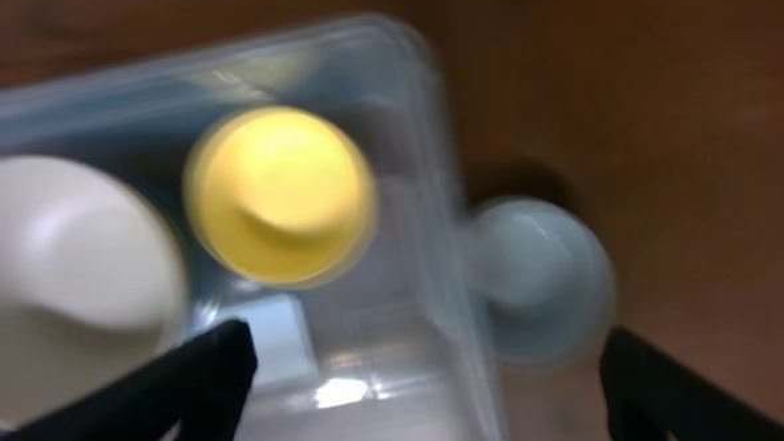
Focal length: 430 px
Prompt: If a vertical line through the gripper splits the frame and I delete the piece lacking the yellow cup, is it the right or left piece that gets deleted?
Response: right

Prompt: Which direction, right or left, would the yellow cup travel in this view if relocated farther from the gripper on the same side?
Response: left

